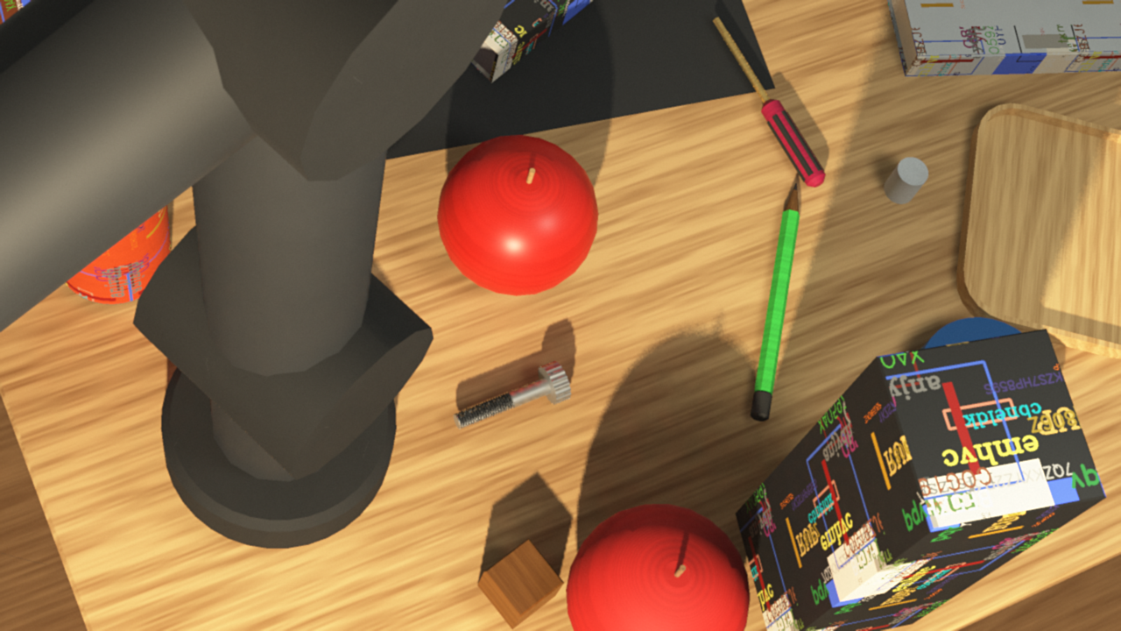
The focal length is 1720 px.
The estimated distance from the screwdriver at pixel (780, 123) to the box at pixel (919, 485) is 0.32 m.
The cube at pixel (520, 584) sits 0.75 m from the camera.
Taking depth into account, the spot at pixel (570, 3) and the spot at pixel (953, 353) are 0.34 m apart.
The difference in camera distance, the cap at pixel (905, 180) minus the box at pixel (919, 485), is 0.26 m.
